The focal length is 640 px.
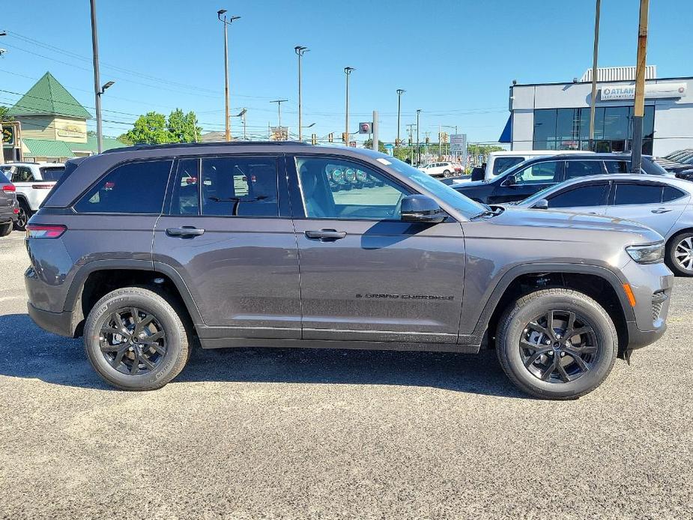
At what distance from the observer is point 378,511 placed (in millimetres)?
3064

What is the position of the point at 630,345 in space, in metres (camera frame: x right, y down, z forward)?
(1.96, 0.59, 4.42)

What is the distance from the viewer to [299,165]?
4.69 metres

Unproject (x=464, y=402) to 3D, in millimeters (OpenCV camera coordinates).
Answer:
(821, 990, 4438)

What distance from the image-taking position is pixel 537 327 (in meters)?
4.41

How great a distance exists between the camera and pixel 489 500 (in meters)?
3.15

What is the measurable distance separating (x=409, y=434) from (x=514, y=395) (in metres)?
1.05

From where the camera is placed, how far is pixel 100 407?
4469 millimetres

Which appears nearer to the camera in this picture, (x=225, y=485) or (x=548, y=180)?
(x=225, y=485)

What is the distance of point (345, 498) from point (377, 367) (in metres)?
2.11

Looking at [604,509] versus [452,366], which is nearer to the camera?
[604,509]

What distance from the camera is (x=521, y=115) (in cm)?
4541

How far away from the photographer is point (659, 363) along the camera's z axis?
5223 millimetres

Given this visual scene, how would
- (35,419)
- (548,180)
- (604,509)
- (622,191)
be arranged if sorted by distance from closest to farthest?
1. (604,509)
2. (35,419)
3. (622,191)
4. (548,180)

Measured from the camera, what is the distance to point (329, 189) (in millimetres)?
4777

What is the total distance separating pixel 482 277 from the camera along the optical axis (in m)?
4.35

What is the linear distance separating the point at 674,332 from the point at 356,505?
435 centimetres

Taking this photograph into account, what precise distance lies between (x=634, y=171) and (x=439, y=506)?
33.5 feet

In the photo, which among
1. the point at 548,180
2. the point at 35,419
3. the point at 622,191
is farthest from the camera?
the point at 548,180

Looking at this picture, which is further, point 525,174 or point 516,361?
point 525,174

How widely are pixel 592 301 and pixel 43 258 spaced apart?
3.99 metres

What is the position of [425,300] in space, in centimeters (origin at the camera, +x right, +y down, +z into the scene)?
(54, 28, 443)

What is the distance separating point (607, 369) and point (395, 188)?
1.91 meters
